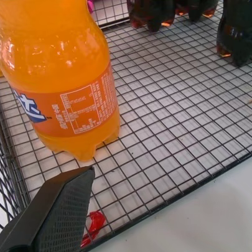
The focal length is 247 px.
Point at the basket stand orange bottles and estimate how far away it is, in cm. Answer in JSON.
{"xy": [58, 80], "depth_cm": 13.5}
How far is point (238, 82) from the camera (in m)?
0.24
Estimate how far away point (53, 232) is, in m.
0.07
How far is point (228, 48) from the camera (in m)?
0.25
